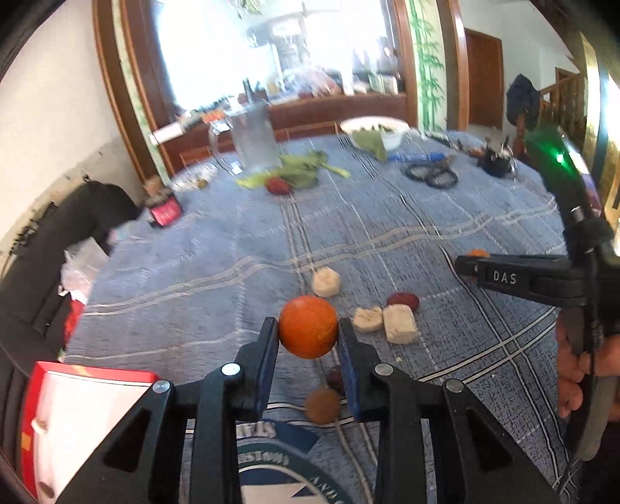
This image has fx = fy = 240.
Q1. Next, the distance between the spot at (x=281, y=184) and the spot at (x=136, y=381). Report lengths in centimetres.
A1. 32.6 centimeters

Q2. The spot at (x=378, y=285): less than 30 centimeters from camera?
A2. yep

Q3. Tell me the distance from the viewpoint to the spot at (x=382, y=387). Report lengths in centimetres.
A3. 7.0 centimeters

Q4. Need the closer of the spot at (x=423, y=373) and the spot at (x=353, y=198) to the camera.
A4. the spot at (x=423, y=373)

